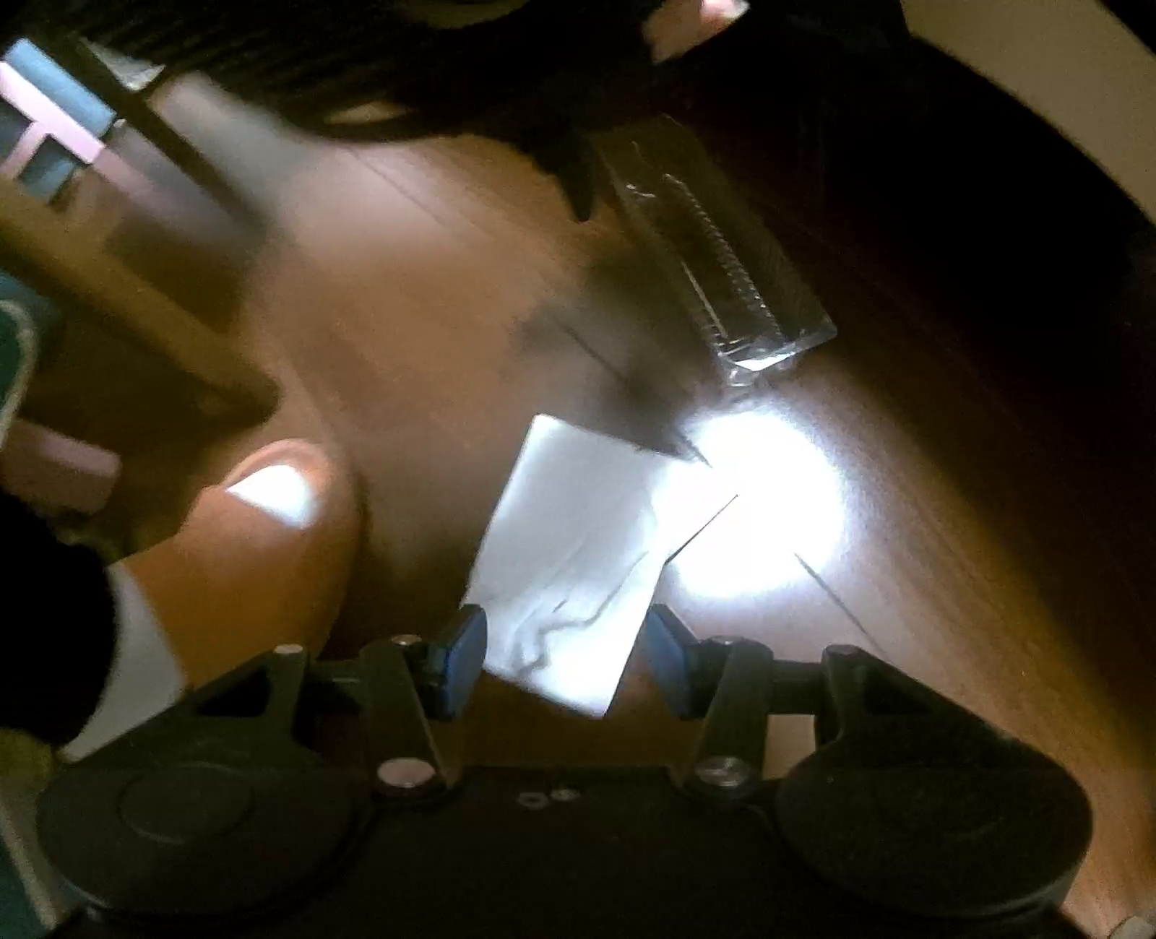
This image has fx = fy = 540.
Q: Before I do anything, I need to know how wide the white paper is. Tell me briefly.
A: The real-world width of the white paper is close to 9.1 centimetres.
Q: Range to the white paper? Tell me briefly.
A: Looking through the camera, the white paper is about 27.1 centimetres away.
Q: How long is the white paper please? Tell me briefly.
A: Lengthwise, the white paper comes in at around 13.5 centimetres.
